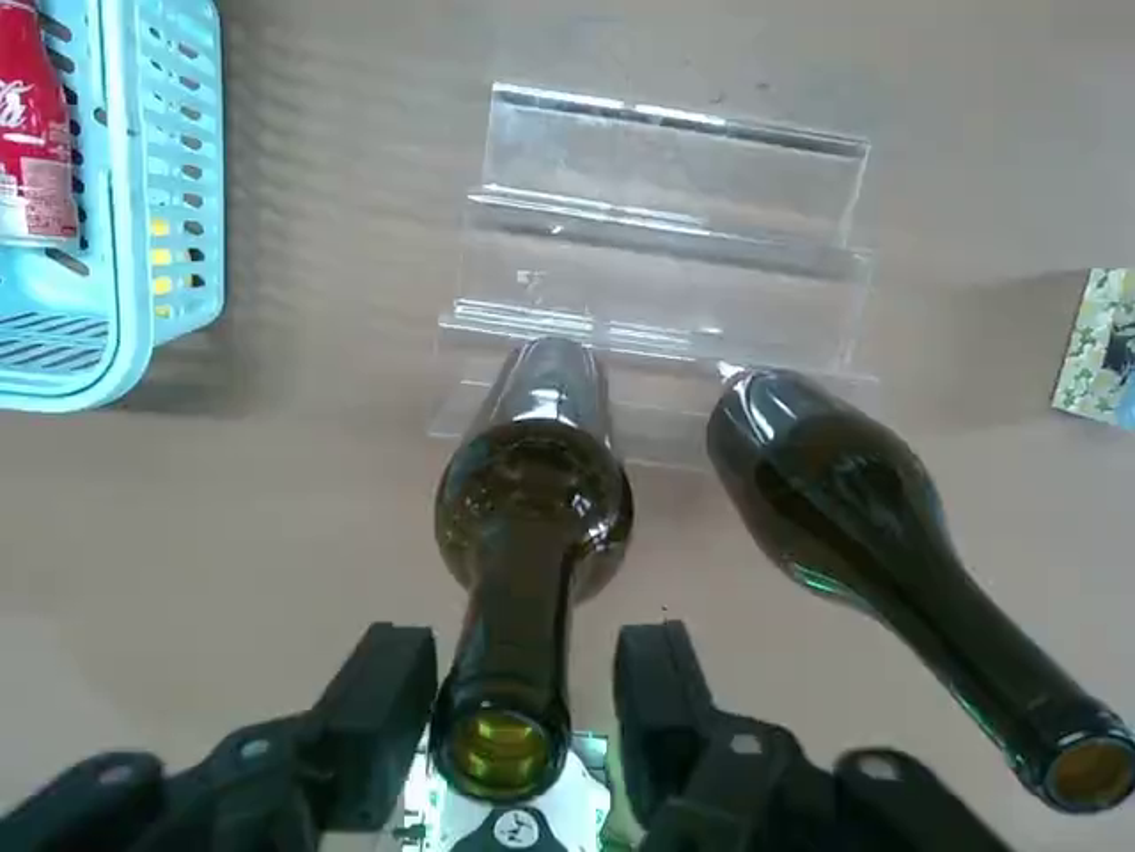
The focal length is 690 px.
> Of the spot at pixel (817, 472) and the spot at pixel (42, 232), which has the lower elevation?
The spot at pixel (42, 232).
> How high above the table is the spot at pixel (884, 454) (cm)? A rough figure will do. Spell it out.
Thirty centimetres.
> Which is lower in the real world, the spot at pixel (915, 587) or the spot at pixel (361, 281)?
The spot at pixel (361, 281).
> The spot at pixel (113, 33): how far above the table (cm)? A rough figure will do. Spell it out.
Seventeen centimetres.
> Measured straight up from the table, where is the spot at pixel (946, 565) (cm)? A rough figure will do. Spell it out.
Thirty-seven centimetres.
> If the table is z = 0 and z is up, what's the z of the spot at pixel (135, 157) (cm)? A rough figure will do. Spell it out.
Seventeen centimetres.
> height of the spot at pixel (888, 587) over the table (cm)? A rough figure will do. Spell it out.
Thirty-seven centimetres.
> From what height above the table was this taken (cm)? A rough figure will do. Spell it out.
Fifty-eight centimetres.
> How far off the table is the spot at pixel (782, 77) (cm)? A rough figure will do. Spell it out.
Zero centimetres.
